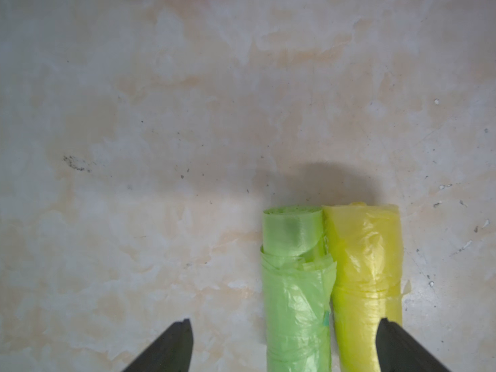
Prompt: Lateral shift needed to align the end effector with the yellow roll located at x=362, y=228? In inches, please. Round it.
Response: right 2 inches

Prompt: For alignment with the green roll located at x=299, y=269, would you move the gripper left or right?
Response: right

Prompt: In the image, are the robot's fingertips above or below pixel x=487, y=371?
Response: above

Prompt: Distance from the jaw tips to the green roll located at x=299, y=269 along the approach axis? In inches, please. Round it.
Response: 2 inches

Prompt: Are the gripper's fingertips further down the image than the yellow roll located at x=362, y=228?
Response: yes

